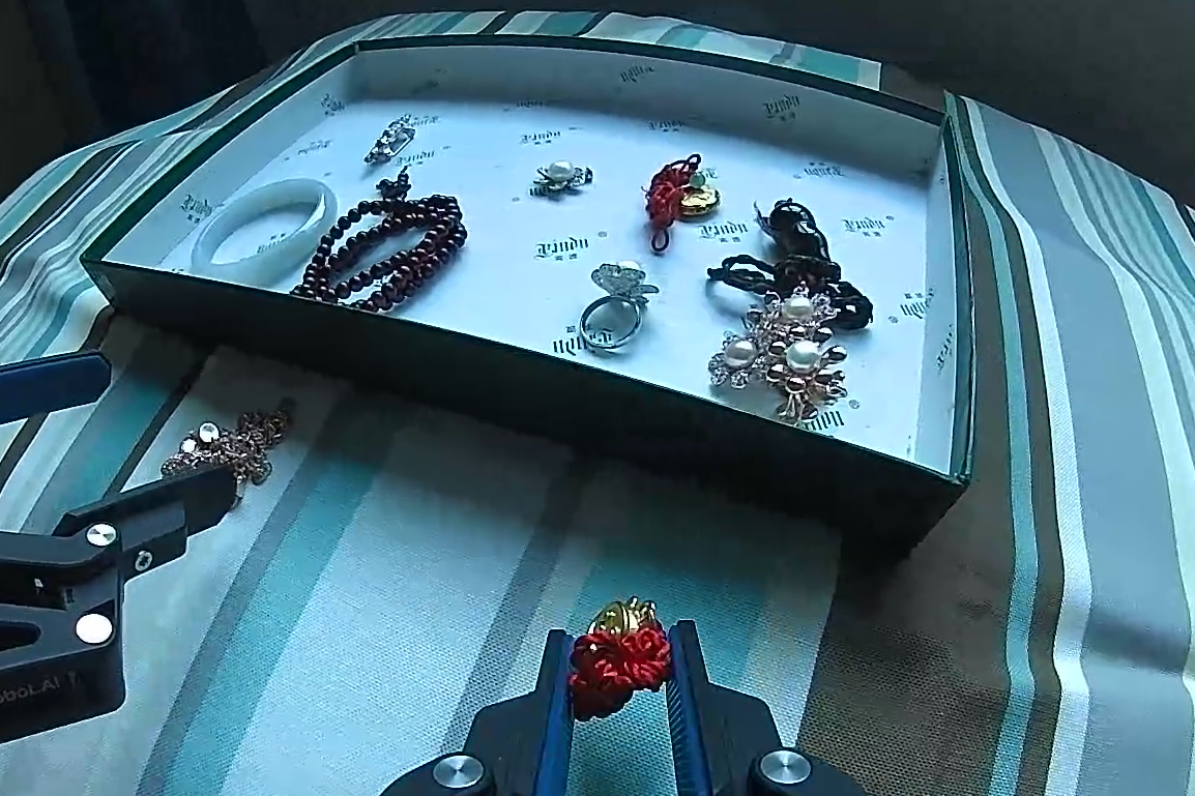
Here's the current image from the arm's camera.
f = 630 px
Which way does the matching red charm @ (670, 195) need to move relative to the camera to reach the red knotted charm @ (617, 671), farther or closer?
[A] closer
[B] farther
A
Relative to the red knotted charm @ (617, 671), which way is the striped cloth @ (367, 627) in the photo: right or left?
[A] right
[B] left
B
Is the matching red charm @ (670, 195) positioned on the right or on the left of the striped cloth @ (367, 627), as seen in the image?
[A] right
[B] left
A
What camera-frame translation would place the striped cloth @ (367, 627) exactly where the tray @ (532, 405) is (left/right, up/down, forward/back)?
[A] right 1.6 inches, then down 2.2 inches, then forward 0.5 inches
[B] right 1.6 inches, then up 2.2 inches, then forward 0.5 inches
[C] left 1.6 inches, then up 2.2 inches, then forward 0.5 inches
[D] left 1.6 inches, then down 2.2 inches, then forward 0.5 inches
B
is the red knotted charm @ (617, 671) more than 1.2 inches across
[A] No
[B] Yes
A
From the matching red charm @ (670, 195), which vertical direction in the image leads to the tray @ (532, 405)? Select up or down.
[A] up
[B] down
B
